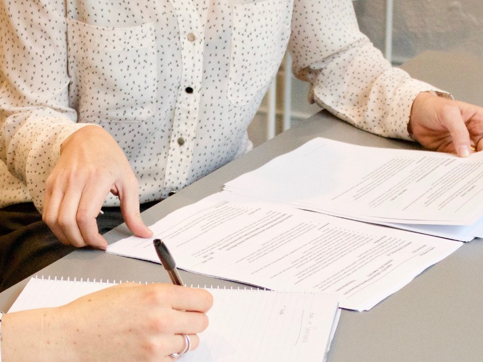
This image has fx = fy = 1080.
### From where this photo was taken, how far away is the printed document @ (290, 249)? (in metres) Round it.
1.01 m

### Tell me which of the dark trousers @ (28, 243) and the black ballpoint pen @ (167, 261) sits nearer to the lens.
the black ballpoint pen

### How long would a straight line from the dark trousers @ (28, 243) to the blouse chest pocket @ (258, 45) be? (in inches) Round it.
15 in

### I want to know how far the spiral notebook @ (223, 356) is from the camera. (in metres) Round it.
0.85 m

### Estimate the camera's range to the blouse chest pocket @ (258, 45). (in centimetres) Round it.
132 cm

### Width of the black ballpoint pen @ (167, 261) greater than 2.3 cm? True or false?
false

